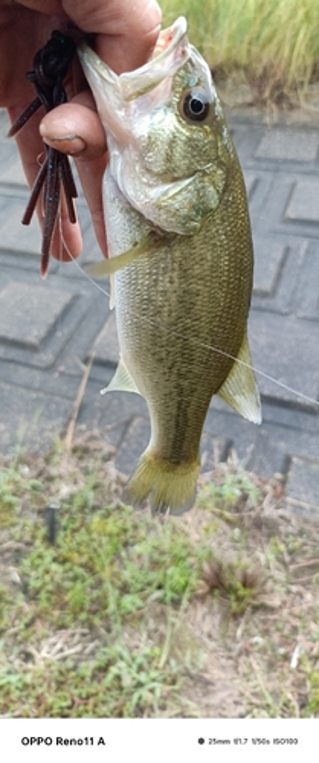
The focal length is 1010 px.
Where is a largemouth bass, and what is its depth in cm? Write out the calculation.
Position in the image: (176, 257)
Edges: (162, 32), (190, 504)
Size in pixels = √((190 − 162)² + (504 − 32)²) = 473 px
Actual size ≈ 20.0 cm
Distance from the camera = focal length × actual size ÷ size in pixels = 1010 × 20.0 ÷ 473 = 42.7 cm
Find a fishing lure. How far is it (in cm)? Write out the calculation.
Position in the image: (54, 159)
Edges: (45, 275), (57, 31)
Size in pixels = √((57 − 45)² + (275 − 31)²) = 244 px
Actual size ≈ 10.0 cm
Distance from the camera = focal length × actual size ÷ size in pixels = 1010 × 10.0 ÷ 244 = 41.4 cm
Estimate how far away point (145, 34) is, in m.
0.432
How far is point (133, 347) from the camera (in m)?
0.452
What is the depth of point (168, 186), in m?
0.428
